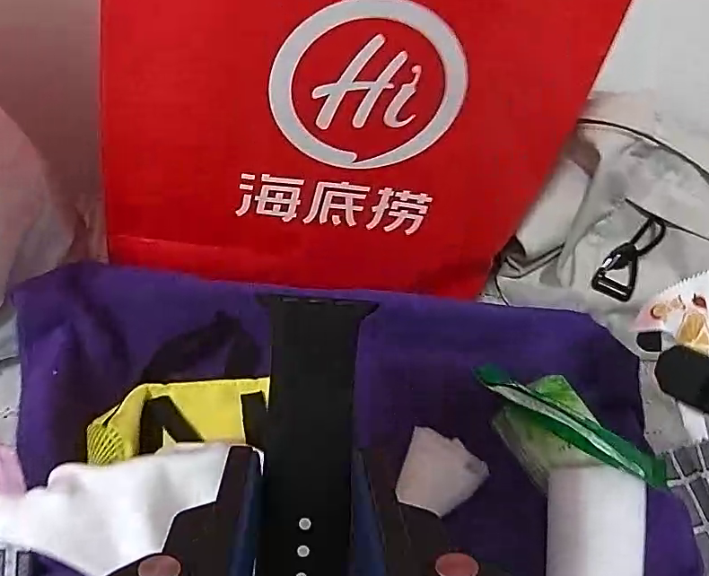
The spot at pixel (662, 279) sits 34.1 centimetres from the camera.
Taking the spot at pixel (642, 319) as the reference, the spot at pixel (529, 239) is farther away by 15.9 centimetres.
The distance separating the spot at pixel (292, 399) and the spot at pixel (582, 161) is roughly 27.3 centimetres.
